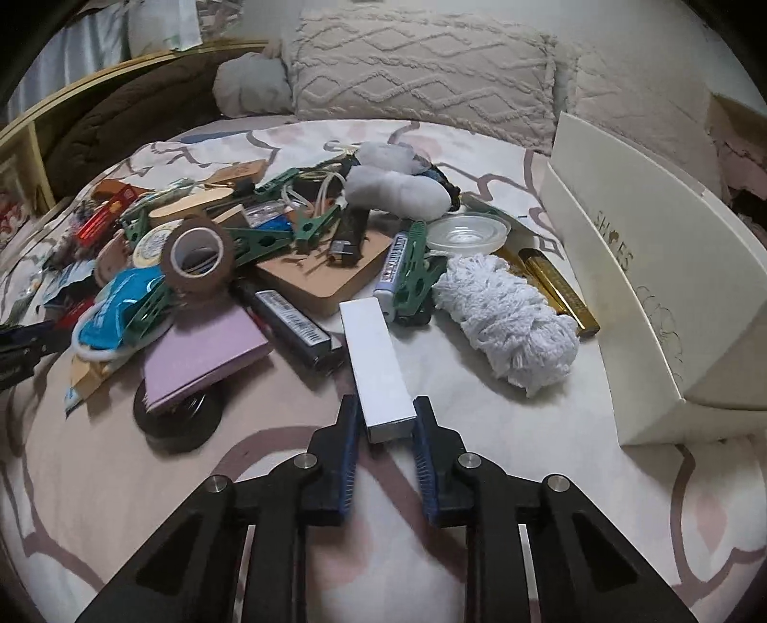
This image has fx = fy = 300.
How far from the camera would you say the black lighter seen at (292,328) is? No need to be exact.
13 centimeters
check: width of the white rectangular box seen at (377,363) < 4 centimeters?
Yep
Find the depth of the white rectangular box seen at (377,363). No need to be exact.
12 centimeters
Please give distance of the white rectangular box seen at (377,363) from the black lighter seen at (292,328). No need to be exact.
5 centimeters
